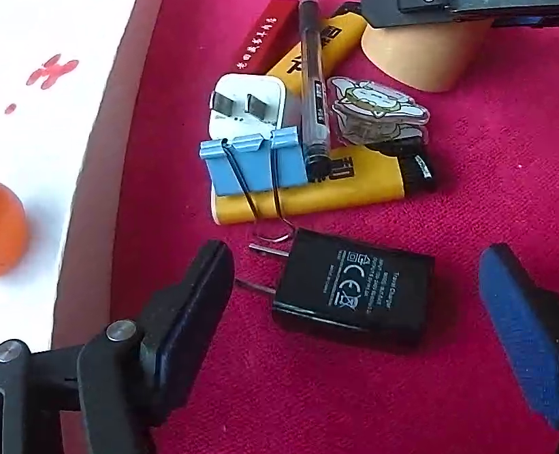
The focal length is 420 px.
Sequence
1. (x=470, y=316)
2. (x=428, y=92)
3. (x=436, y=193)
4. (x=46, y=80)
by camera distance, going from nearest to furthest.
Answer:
(x=470, y=316)
(x=436, y=193)
(x=428, y=92)
(x=46, y=80)

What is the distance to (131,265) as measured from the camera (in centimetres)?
15.1

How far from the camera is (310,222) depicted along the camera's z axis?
149 mm

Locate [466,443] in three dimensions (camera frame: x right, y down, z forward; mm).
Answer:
(50, 66, 102)

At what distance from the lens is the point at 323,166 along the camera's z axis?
0.432ft

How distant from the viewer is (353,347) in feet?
0.407

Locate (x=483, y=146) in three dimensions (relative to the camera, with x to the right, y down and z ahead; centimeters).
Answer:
(8.1, -3.0, 15.1)

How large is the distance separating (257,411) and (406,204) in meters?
0.087

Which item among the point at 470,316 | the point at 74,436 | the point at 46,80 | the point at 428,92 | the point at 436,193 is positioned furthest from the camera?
the point at 46,80

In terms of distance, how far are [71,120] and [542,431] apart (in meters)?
0.241

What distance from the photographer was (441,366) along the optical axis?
115 mm

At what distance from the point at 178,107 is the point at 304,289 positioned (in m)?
0.118

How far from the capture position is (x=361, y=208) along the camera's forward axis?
14.8 centimetres

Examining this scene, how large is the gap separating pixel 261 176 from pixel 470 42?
9.6cm

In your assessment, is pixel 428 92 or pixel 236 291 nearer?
pixel 236 291

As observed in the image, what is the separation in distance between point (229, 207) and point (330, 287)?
0.160 feet

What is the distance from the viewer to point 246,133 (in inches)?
5.53

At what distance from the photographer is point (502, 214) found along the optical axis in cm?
13.5

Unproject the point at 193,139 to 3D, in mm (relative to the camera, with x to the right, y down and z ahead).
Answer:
(-38, -37, 179)

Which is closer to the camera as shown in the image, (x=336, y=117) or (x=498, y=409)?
(x=498, y=409)

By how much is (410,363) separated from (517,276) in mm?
45

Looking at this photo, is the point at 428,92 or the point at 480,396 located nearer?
the point at 480,396

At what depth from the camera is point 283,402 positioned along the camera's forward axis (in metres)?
0.119
